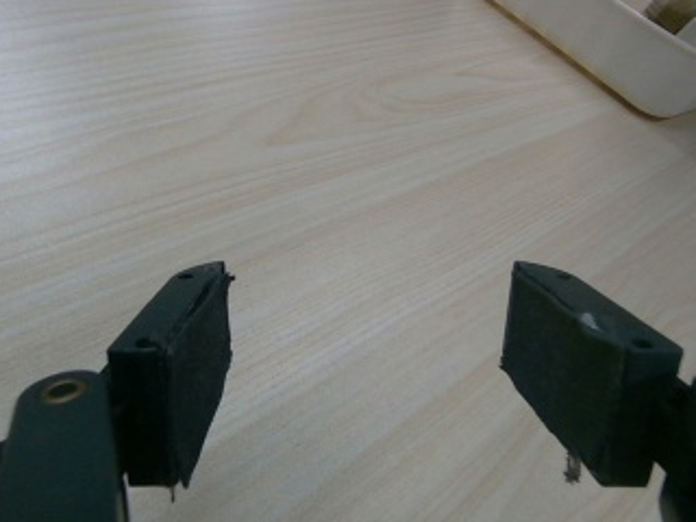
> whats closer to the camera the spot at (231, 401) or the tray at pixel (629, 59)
the spot at (231, 401)
